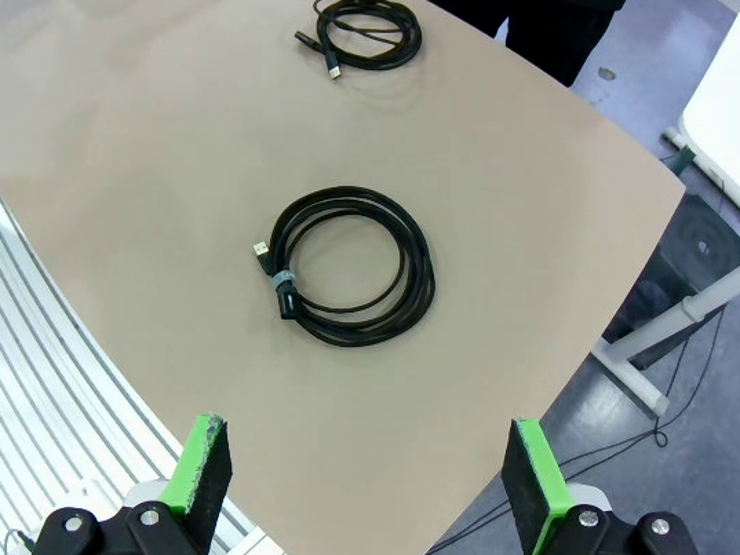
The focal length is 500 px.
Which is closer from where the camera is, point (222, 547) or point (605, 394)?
point (222, 547)

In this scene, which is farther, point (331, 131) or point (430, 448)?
point (331, 131)

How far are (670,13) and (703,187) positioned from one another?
46.72 inches

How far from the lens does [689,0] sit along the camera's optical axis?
212.4cm

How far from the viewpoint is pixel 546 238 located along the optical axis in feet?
1.616

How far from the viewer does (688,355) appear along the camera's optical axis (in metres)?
1.359

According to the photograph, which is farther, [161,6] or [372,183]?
[161,6]

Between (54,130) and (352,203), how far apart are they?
1.342 ft

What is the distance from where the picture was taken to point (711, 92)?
2.020 ft

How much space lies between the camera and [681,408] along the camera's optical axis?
4.258 feet

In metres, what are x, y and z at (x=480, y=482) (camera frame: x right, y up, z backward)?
(0.097, -0.178, -0.401)

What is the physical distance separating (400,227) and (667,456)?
129.6 centimetres

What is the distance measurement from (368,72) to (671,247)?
0.871 m

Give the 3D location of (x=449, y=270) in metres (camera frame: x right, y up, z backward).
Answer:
(0.077, 0.007, -0.476)

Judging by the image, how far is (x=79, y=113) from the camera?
0.542 meters

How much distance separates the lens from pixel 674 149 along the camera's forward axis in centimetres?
166.5

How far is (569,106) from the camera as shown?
22.18 inches

